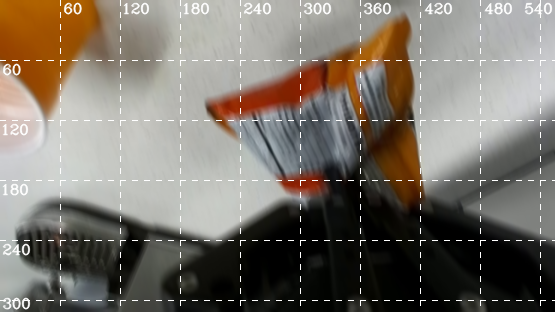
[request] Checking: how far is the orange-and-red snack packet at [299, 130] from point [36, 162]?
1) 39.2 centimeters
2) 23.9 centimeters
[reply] 1)
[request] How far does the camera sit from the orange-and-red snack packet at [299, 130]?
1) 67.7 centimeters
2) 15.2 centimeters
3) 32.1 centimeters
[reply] 2)
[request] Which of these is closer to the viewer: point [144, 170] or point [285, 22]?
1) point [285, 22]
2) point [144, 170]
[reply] 1)
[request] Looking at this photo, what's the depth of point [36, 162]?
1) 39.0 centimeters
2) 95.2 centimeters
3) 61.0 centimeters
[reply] 1)
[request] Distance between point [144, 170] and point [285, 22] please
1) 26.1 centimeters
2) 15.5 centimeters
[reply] 1)
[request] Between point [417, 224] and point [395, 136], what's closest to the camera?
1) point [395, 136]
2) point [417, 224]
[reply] 2)
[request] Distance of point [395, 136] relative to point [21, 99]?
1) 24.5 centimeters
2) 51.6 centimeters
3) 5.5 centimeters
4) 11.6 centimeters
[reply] 1)
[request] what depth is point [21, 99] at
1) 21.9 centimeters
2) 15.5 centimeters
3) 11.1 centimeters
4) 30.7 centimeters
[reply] 1)
